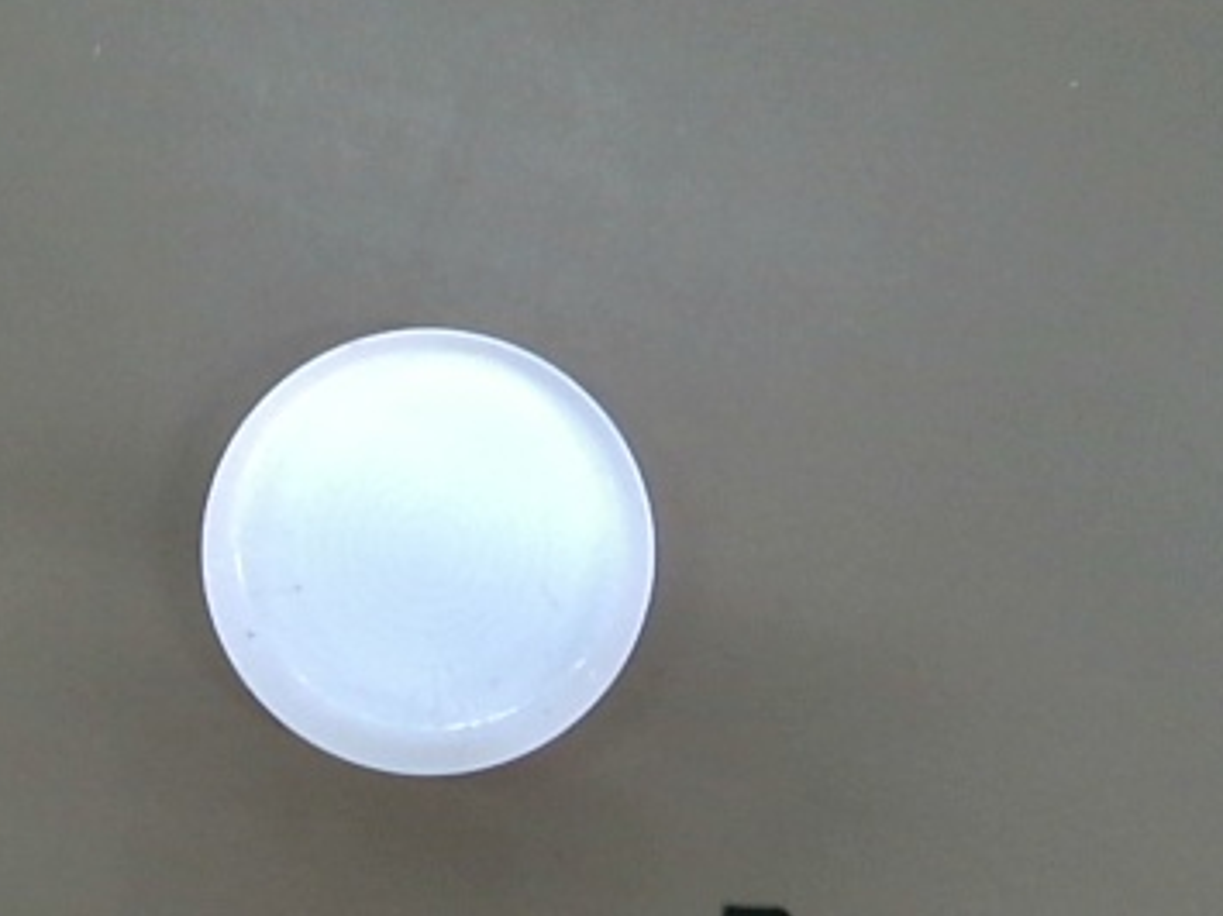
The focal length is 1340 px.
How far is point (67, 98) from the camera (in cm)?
55.0
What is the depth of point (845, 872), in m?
0.57
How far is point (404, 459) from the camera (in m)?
0.56
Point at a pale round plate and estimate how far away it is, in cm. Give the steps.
Position in the image: (432, 552)
Edge pixels: (204, 552), (652, 552)
Size in pixels = 652 - 204 = 448 px
Real size ≈ 18.6 cm
Depth = focal length · real size / size in pixels = 1340 · 18.6 / 448 = 55.6 cm
